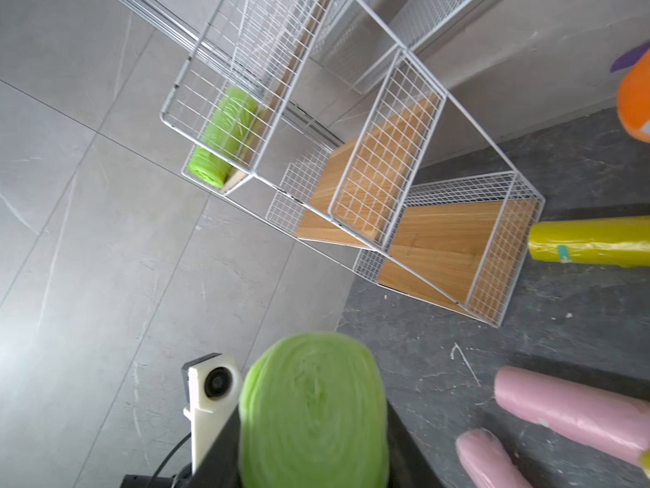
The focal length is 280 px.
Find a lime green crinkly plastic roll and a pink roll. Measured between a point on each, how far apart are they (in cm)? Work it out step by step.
Lime green crinkly plastic roll: at (312, 397), depth ≈ 7.3 cm
Pink roll: at (614, 423), depth ≈ 25.2 cm
Gap across the image ≈ 29.3 cm
Depth gap = 25.2 − 7.3 = 17.9 cm
Distance = √(gap across the image² + depth gap²) = √(29.3² + 17.9²) = 34.3 cm
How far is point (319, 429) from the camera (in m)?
0.070
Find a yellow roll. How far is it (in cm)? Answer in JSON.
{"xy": [641, 241], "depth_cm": 28.3}
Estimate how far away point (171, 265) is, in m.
0.647
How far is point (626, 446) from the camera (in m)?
0.241
